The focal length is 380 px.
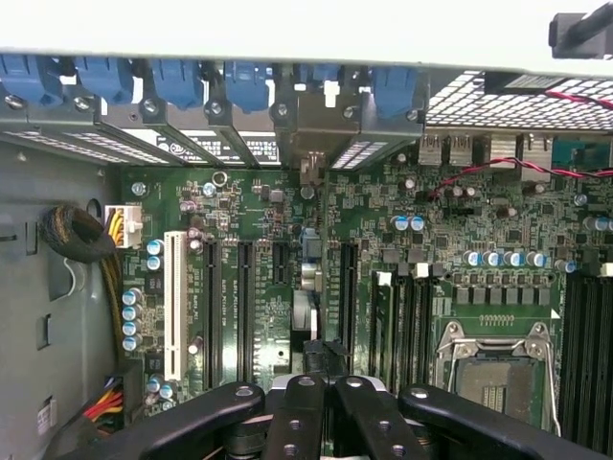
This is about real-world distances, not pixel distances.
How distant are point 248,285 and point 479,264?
14.2 cm

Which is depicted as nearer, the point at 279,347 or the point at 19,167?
the point at 19,167

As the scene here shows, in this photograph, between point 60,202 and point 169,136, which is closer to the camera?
point 169,136

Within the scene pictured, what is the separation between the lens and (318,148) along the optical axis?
147 mm

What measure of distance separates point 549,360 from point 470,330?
52 millimetres

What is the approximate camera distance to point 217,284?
0.226 meters

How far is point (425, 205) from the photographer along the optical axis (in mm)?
230

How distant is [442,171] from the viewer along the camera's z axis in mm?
227

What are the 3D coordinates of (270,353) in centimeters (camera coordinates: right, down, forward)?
(-2.1, 7.3, 23.1)

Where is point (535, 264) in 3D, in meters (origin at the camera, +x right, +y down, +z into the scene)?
(0.141, 0.018, 0.229)

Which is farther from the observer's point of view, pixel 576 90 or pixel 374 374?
pixel 374 374

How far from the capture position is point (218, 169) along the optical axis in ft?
0.737

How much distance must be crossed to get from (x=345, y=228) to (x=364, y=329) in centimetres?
6.3

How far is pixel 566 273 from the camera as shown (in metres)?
0.235

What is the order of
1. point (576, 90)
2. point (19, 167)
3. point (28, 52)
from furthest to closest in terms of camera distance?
point (19, 167) > point (576, 90) > point (28, 52)

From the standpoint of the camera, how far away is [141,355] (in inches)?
8.87

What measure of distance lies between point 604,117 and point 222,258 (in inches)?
8.10

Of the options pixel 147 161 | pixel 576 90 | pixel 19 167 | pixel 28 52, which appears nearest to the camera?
pixel 28 52

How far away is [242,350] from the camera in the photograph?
23.0 centimetres

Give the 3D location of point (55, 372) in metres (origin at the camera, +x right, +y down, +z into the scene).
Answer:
(-0.118, 0.065, 0.176)

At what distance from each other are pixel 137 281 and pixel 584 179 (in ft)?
0.925

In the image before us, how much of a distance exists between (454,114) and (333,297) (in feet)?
0.398

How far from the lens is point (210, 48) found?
7.5 cm
